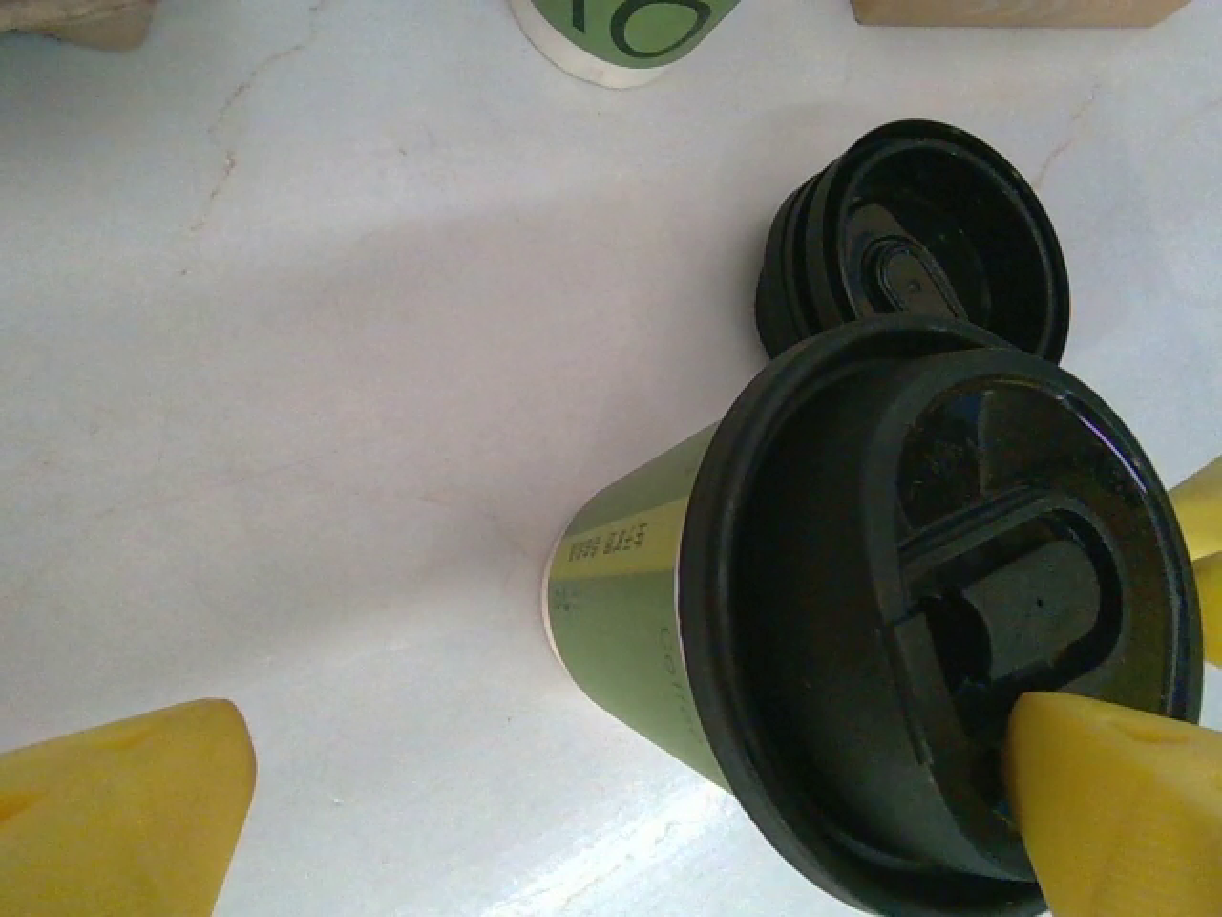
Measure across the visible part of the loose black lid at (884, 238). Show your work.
Real size ~ 9.0 cm
Edges: (767, 236), (1058, 242)
Size in the image = sqrt((1058 - 767)**2 + (242 - 236)**2) = 291 px
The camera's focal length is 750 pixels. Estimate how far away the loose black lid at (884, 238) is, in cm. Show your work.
Distance from the camera = focal length * real size / size in the image = 750 * 9.0 / 291 = 23.2 cm
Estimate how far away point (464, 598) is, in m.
0.190
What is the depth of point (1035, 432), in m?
0.108
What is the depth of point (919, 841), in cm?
8.5
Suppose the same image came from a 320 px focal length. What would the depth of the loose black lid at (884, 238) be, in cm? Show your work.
Distance from the camera = focal length * real size / size in the image = 320 * 9.0 / 291 = 9.9 cm
